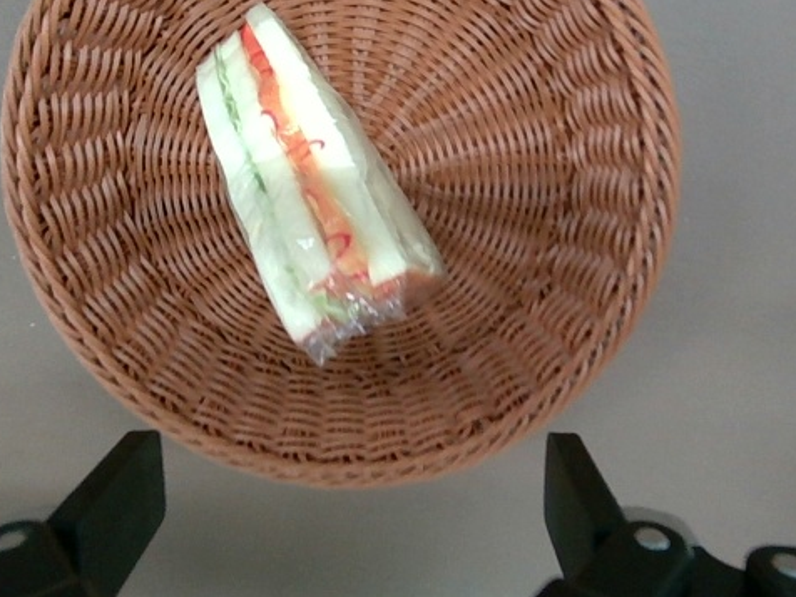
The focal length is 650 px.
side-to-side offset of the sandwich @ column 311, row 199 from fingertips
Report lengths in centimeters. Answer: 2.1 to the left
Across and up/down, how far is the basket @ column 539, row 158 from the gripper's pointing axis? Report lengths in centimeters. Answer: 7.7 to the right, then 6.3 up
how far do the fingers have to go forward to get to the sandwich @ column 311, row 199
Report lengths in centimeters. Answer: 7.3
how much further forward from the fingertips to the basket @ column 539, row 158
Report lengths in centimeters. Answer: 16.5
